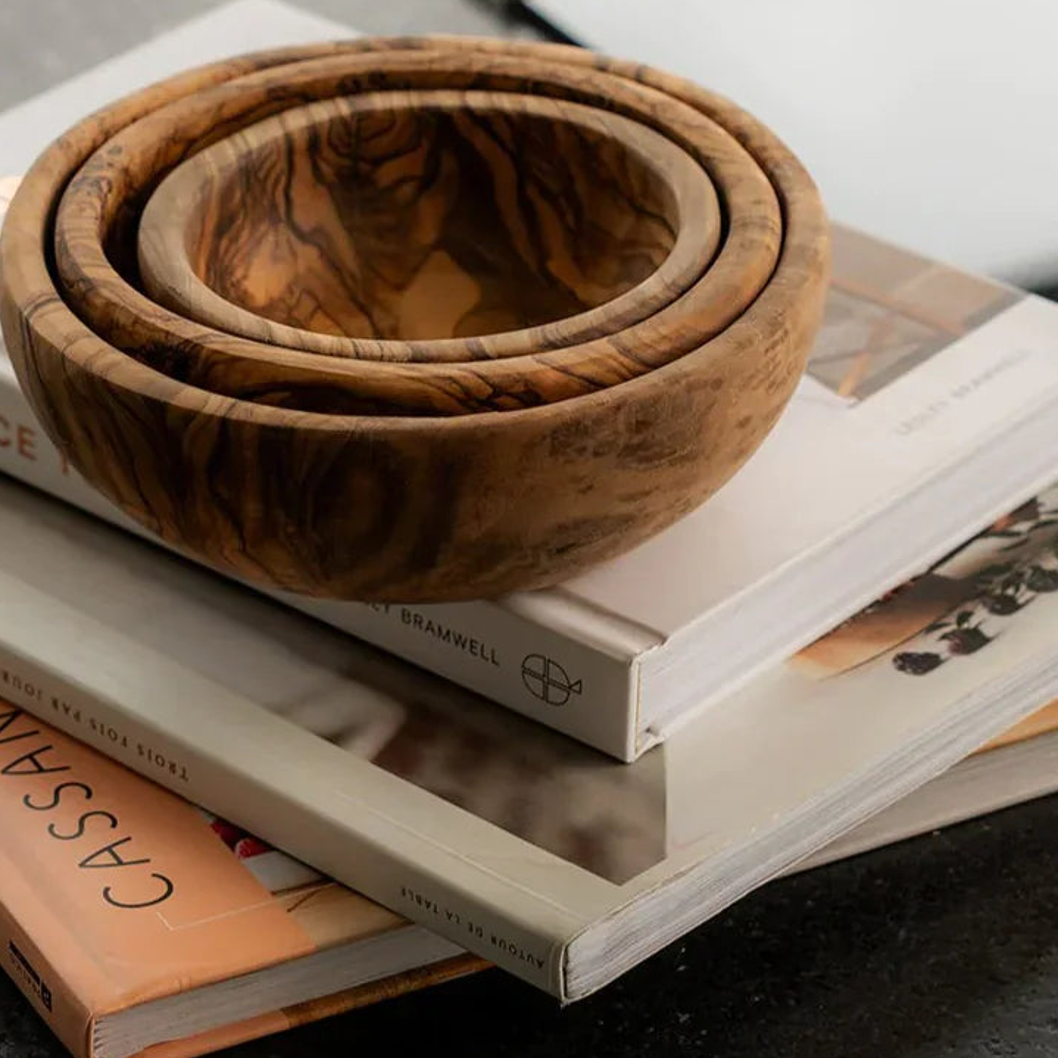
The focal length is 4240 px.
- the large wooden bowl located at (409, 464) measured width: 6 in
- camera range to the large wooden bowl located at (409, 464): 31 in
